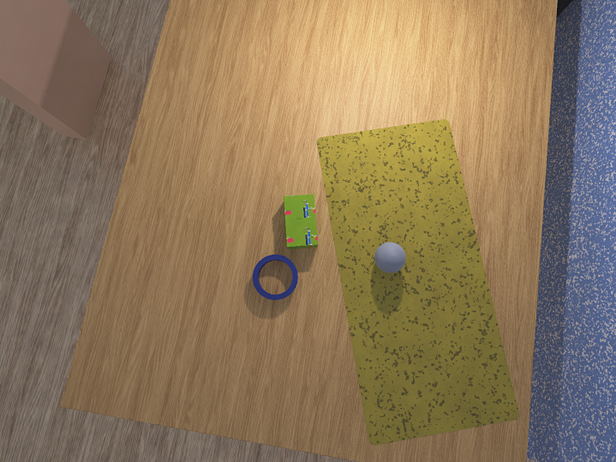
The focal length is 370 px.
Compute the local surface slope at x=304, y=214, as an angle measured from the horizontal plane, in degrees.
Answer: about 0 degrees
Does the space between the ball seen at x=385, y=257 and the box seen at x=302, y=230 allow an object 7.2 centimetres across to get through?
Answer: yes
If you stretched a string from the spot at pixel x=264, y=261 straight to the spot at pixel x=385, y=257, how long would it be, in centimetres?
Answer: about 26.0 centimetres
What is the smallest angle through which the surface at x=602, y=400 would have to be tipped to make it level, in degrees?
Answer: about 90 degrees
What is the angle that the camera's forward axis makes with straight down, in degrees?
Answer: about 10 degrees
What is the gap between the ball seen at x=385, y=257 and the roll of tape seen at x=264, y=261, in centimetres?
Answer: about 17.1 centimetres
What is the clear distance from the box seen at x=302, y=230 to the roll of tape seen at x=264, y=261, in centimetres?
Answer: about 1.9 centimetres
